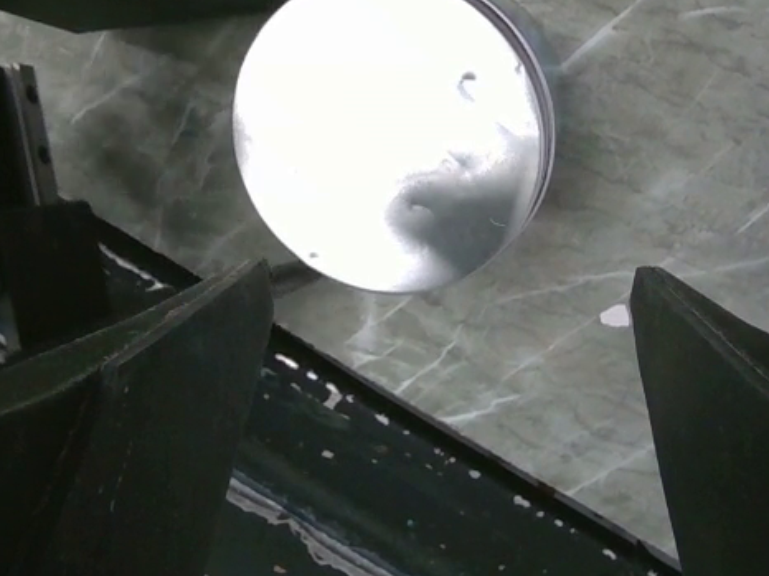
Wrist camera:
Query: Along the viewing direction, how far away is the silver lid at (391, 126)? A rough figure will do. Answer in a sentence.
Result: In camera coordinates, the silver lid at (391, 126) has a depth of 18 centimetres.
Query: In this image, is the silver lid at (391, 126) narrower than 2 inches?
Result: No
